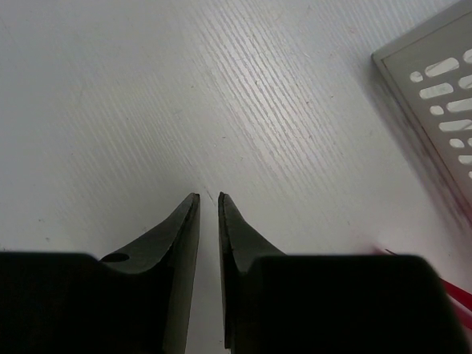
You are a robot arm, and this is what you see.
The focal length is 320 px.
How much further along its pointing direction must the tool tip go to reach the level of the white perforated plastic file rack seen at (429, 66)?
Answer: About 2.9 in
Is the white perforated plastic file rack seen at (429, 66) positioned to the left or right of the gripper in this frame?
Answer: Right
